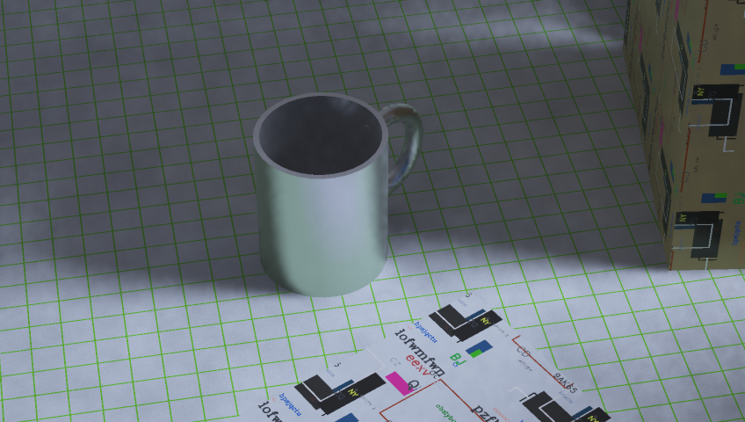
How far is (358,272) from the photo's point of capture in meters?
1.009

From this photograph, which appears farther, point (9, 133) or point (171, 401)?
point (9, 133)

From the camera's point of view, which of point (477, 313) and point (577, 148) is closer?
point (477, 313)

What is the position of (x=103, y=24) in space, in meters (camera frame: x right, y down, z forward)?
(-0.164, -0.114, 1.189)

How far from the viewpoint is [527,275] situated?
1.024 meters

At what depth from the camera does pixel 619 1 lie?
3.954 feet

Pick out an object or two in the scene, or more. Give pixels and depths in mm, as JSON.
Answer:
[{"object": "mug", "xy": [329, 211], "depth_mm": 973}]

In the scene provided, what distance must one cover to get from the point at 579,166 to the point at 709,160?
0.126 metres

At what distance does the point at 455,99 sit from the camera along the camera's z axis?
113.4 cm

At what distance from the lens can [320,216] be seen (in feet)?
3.198

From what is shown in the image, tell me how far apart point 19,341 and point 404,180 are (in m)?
0.221

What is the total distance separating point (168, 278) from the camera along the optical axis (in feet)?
3.358

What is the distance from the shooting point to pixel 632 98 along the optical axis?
3.715 ft

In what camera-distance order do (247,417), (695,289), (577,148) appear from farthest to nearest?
(577,148), (695,289), (247,417)

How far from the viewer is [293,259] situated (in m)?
0.999

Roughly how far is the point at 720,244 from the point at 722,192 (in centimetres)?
3.7

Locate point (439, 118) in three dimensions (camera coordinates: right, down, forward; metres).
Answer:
(0.039, -0.053, 1.121)
